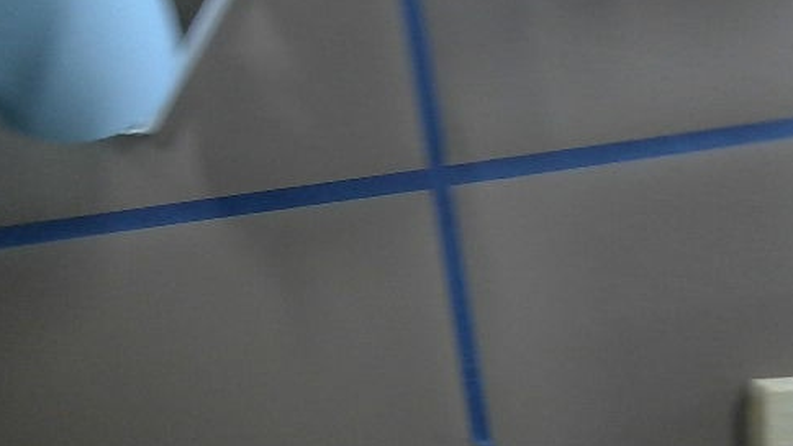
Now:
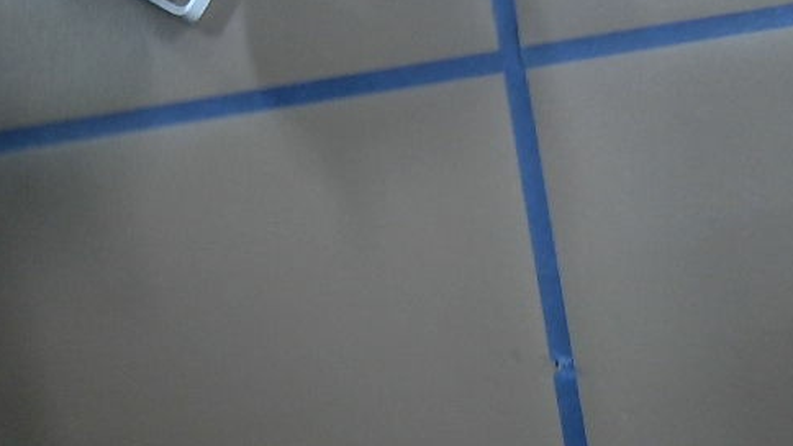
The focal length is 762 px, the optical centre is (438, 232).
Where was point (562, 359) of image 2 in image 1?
[482, 442]
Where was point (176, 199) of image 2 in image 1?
[131, 298]
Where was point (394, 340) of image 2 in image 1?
[328, 425]
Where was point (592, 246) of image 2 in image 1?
[505, 344]
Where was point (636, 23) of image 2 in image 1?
[548, 147]
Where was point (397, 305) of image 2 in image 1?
[331, 395]
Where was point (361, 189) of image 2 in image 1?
[300, 291]
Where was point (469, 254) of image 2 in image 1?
[396, 350]
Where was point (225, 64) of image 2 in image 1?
[177, 177]
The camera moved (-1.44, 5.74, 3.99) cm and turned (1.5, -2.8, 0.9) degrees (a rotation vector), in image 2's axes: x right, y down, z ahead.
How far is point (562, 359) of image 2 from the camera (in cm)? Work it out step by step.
Match in image 1: (482, 442)
Lens distortion: small
Corrected for the turn = (482, 442) rotated by (-1.5, 2.8, -0.9) degrees = (523, 464)
Parallax in y = 464 - 359 = 105 px
Pixels from centre = 464 - 232 = 232 px
Depth = (focal length * move down - pixels from centre * move ahead) / parallax = (762 * 5.74 - 232 * 3.99) / 105 = (4373.88 - 925.68) / 105 = 3448.2 / 105 = 32.8 cm
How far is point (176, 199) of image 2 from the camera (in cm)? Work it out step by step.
Match in image 1: (131, 298)
Lens distortion: small
Corrected for the turn = (131, 298) rotated by (-1.5, 2.8, -0.9) degrees = (174, 321)
Parallax in y = 321 - 199 = 122 px
Pixels from centre = 321 - 232 = 89 px
Depth = (focal length * move down - pixels from centre * move ahead) / parallax = (762 * 5.74 - 89 * 3.99) / 122 = (4373.88 - 355.11) / 122 = 4018.77 / 122 = 32.9 cm
